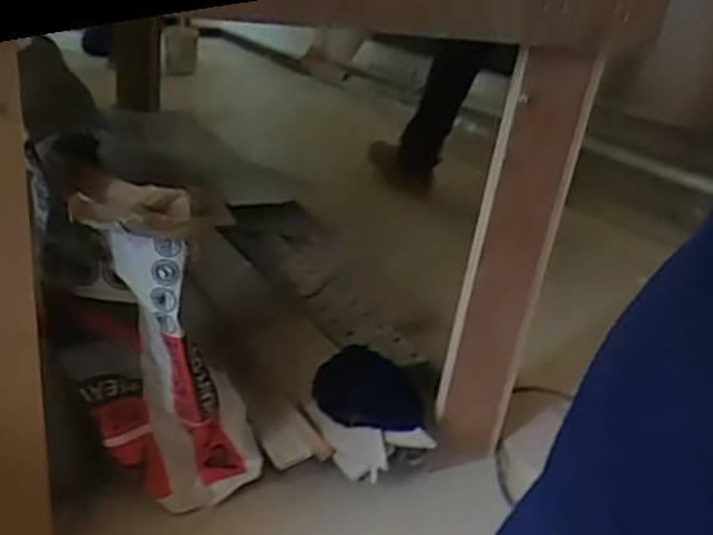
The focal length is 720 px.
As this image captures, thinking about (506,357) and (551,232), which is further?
(506,357)

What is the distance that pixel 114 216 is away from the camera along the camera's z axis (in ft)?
2.20

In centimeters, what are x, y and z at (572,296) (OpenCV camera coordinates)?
(58.4, 7.8, 194.2)

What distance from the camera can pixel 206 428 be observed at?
0.88m

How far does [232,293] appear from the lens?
3.903 ft

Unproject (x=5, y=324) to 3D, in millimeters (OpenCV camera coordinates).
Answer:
(-352, 57, 722)

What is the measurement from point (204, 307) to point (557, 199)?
56.9cm

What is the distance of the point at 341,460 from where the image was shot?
0.94 m

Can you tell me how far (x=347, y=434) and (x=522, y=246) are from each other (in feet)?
1.10

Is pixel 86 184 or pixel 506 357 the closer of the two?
pixel 86 184

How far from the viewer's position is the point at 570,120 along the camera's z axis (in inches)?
33.98

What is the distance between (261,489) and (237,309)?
352 millimetres

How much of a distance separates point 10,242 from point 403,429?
1.777ft

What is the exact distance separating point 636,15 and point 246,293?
0.72 meters

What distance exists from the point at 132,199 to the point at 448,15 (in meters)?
0.34

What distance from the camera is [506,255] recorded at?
92.2cm

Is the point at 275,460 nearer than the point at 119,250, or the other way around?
the point at 119,250

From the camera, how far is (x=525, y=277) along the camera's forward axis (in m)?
0.96

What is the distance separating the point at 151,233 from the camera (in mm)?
683

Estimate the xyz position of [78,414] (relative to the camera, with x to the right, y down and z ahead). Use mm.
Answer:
(-357, 188, 924)

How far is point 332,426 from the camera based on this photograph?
0.95 m

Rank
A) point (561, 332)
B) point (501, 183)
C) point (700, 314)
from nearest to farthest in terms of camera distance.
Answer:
point (700, 314)
point (501, 183)
point (561, 332)

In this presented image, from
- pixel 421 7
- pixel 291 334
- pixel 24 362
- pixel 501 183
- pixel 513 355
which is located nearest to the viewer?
pixel 421 7
